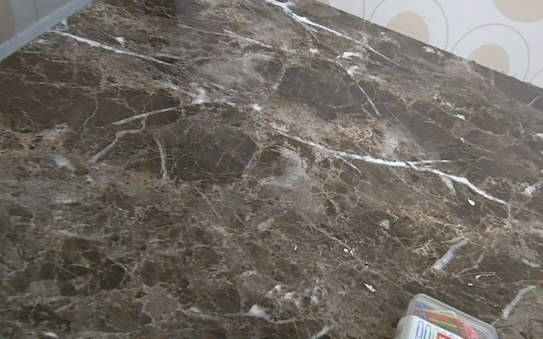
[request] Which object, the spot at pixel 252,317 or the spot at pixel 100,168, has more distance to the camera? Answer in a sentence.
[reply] I'd go with the spot at pixel 100,168.
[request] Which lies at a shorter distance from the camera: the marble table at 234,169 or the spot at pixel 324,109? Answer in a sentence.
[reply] The marble table at 234,169 is in front.
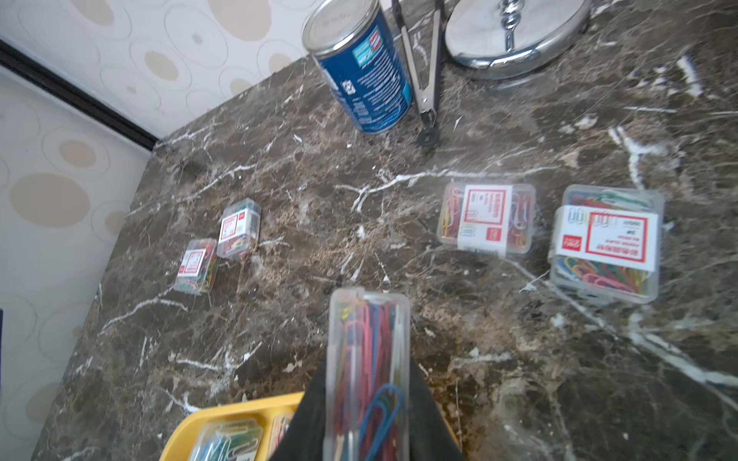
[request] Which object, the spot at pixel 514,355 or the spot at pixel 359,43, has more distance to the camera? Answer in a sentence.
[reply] I'd go with the spot at pixel 359,43.
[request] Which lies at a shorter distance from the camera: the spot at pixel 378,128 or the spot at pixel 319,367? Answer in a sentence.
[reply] The spot at pixel 319,367 is in front.
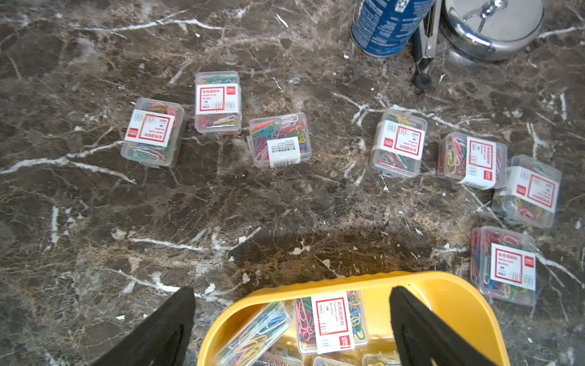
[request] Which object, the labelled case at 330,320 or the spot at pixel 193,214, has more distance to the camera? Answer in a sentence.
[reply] I'd go with the spot at pixel 193,214.
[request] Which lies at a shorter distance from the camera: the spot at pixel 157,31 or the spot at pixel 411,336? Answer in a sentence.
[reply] The spot at pixel 411,336 is in front.
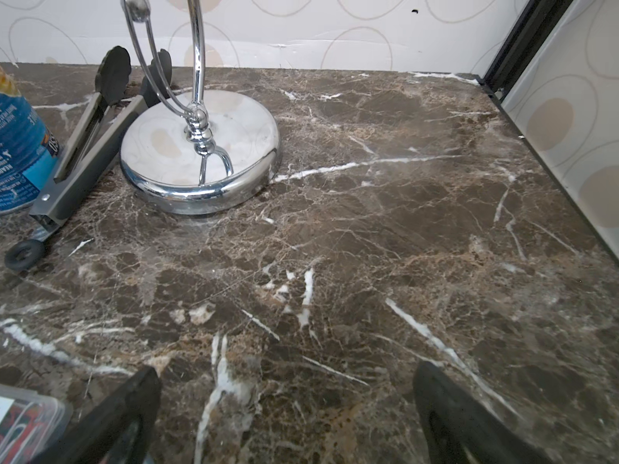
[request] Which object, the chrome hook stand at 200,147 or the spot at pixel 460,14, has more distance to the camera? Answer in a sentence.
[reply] I'd go with the spot at pixel 460,14.
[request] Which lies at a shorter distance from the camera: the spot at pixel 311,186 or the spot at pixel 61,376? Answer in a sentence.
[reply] The spot at pixel 61,376 is in front.
